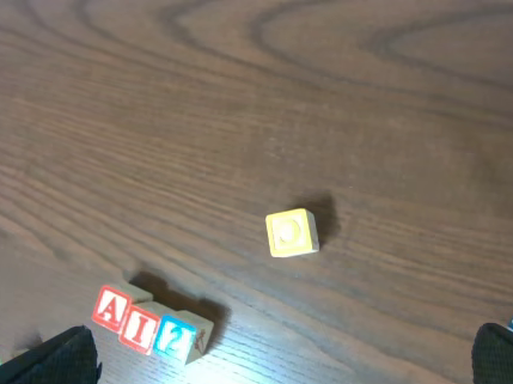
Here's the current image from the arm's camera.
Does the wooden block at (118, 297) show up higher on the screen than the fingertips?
Yes
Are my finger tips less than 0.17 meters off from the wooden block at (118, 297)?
No
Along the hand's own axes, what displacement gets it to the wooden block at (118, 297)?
Left: 0.127 meters, down: 0.115 meters, forward: 0.177 meters
